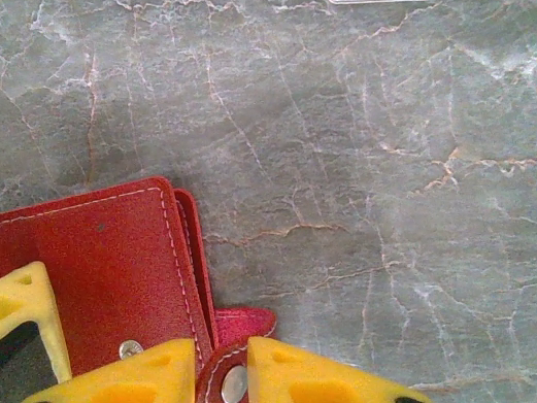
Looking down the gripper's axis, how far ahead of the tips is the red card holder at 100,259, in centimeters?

3.5 centimeters

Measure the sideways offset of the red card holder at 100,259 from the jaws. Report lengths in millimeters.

left: 36 millimeters

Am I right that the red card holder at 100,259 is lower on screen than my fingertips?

no

